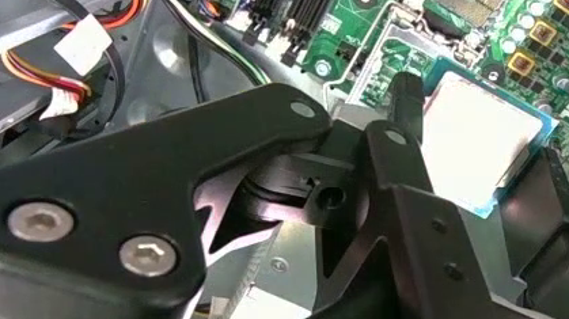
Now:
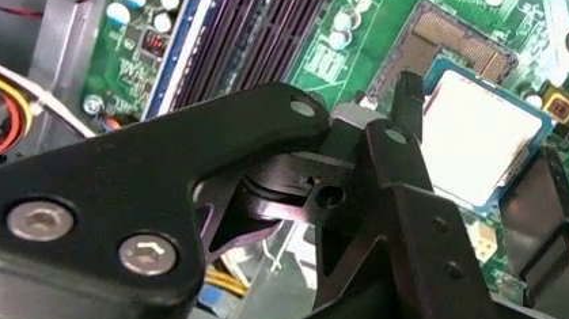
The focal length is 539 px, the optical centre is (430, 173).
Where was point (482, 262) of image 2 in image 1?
hidden
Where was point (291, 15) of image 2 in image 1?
out of view
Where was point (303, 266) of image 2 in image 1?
hidden
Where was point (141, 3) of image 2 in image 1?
out of view
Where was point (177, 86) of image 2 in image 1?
out of view
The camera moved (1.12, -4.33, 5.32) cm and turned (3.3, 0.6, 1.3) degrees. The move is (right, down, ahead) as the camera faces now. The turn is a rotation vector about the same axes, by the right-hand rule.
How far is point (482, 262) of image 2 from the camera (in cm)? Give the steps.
Match in image 1: hidden, so can't triangulate
Depth by eye ≈ 23.9 cm
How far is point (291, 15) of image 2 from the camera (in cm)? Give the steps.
Match in image 1: out of view, so can't triangulate
Depth by eye ≈ 19.0 cm
